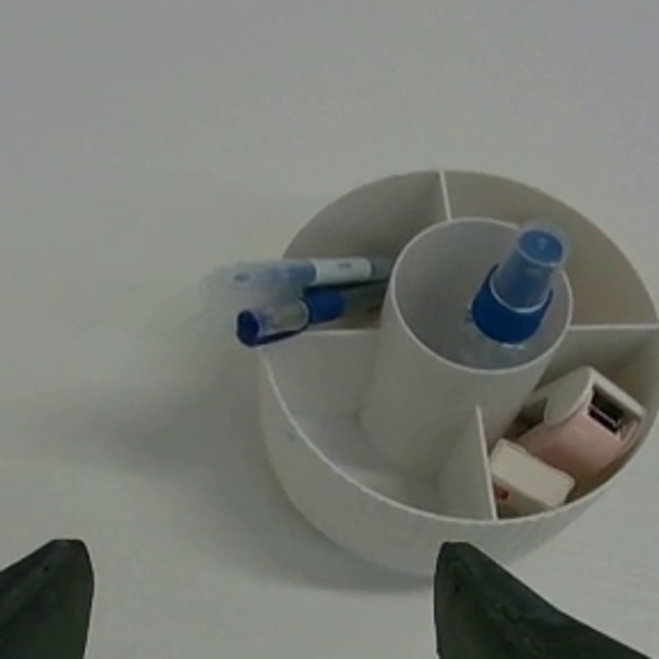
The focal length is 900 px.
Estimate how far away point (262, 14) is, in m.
0.513
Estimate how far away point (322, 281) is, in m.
0.317
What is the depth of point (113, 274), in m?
0.435
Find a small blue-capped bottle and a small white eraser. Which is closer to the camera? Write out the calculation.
Small blue-capped bottle: at (508, 308), depth ≈ 27.9 cm
Small white eraser: at (529, 487), depth ≈ 31.0 cm
Comparison: 27.9 < 31.0
Answer: small blue-capped bottle
